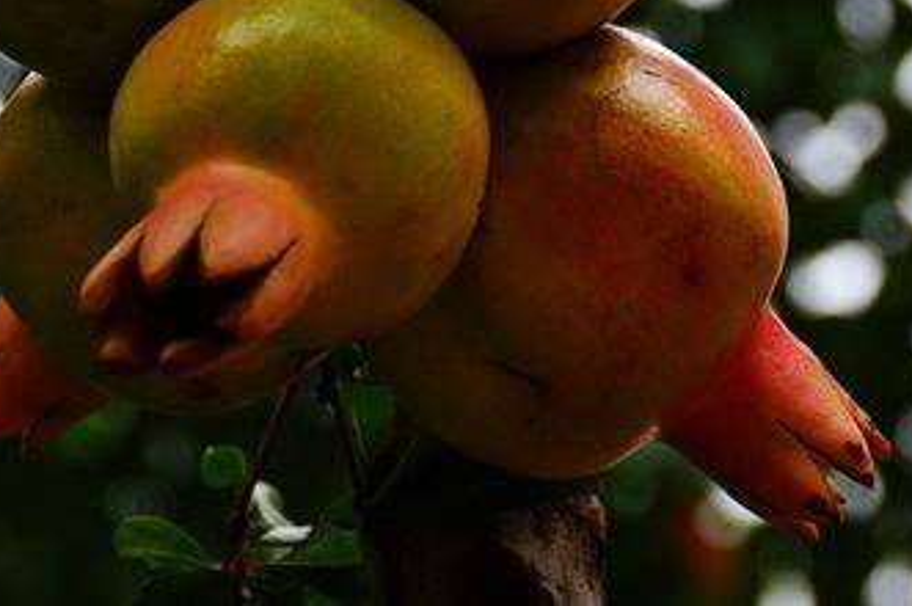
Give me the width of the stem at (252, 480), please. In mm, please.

3 mm

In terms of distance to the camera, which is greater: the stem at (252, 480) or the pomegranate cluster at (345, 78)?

the stem

